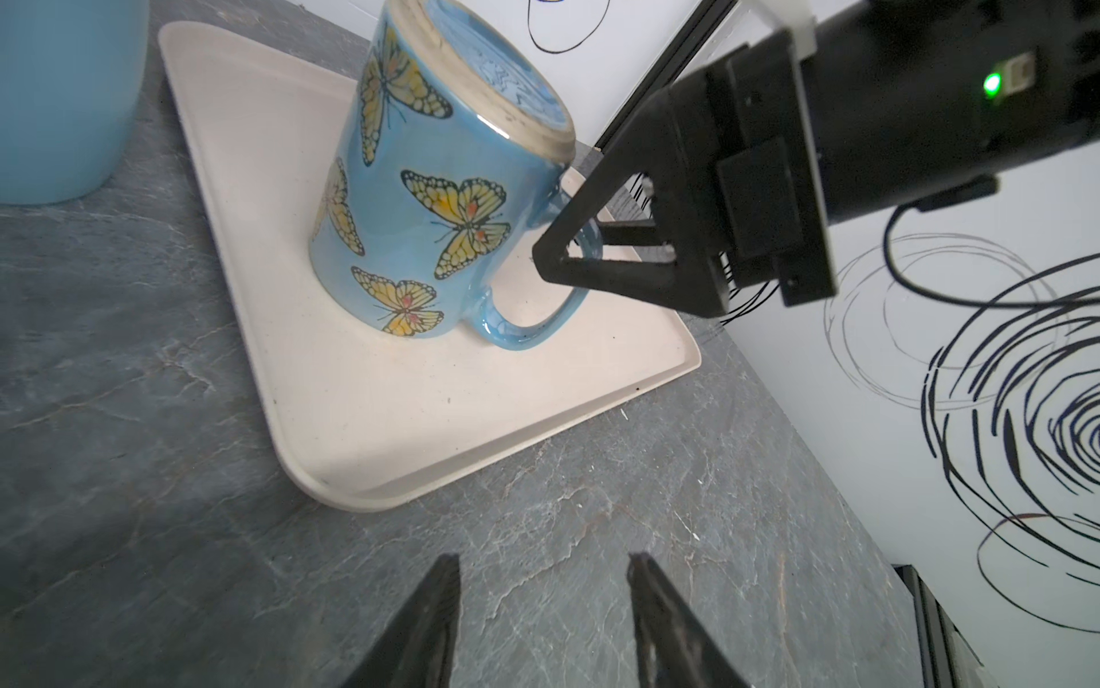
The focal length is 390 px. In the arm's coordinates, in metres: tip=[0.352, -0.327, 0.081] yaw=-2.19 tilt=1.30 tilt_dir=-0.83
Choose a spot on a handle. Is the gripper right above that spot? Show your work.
Handle: at (513, 337)
Where the gripper would land: (418, 630)
Error right in the image ≈ 0.014 m
Error up in the image ≈ 0.124 m
Image right, in the arm's axes = (cos(yaw), sin(yaw)) = (cos(-2.19), sin(-2.19)) = (-0.580, -0.814)
Image up, in the arm's axes = (-sin(yaw), cos(yaw)) = (0.814, -0.580)
Move = error right * image right + error up * image up = 0.014 * (-0.580, -0.814) + 0.124 * (0.814, -0.580) = (0.093, -0.083) m
Target = tip + move = (0.352, -0.327) + (0.093, -0.083) = (0.445, -0.410) m
Length of the move = sqrt(0.093^2 + (-0.083)^2) = 0.125 m
Lined up (within 0.02 m)? 0.125 >= 0.02, so no
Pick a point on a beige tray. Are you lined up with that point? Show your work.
Beige tray: at (391, 414)
Where the gripper would land: (418, 630)
Error right in the image ≈ -0.032 m
Error up in the image ≈ 0.072 m
Image right, in the arm's axes = (cos(yaw), sin(yaw)) = (cos(-2.19), sin(-2.19)) = (-0.580, -0.814)
Image up, in the arm's axes = (-sin(yaw), cos(yaw)) = (0.814, -0.580)
Move = error right * image right + error up * image up = -0.032 * (-0.580, -0.814) + 0.072 * (0.814, -0.580) = (0.077, -0.016) m
Target = tip + move = (0.352, -0.327) + (0.077, -0.016) = (0.429, -0.343) m
Length of the move = sqrt(0.077^2 + (-0.016)^2) = 0.079 m
Lined up (within 0.02 m)? 0.079 >= 0.02, so no
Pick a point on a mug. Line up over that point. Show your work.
Mug: at (452, 161)
Where the gripper would land: (418, 630)
Error right in the image ≈ -0.054 m (measured parallel to the ground, though from here the point appears right of the landing spot)
Error up in the image ≈ 0.107 m
Image right, in the arm's axes = (cos(yaw), sin(yaw)) = (cos(-2.19), sin(-2.19)) = (-0.580, -0.814)
Image up, in the arm's axes = (-sin(yaw), cos(yaw)) = (0.814, -0.580)
Move = error right * image right + error up * image up = -0.054 * (-0.580, -0.814) + 0.107 * (0.814, -0.580) = (0.118, -0.018) m
Target = tip + move = (0.352, -0.327) + (0.118, -0.018) = (0.470, -0.345) m
Length of the move = sqrt(0.118^2 + (-0.018)^2) = 0.119 m
Lined up before moving (within 0.02 m)? 0.119 >= 0.02, so no
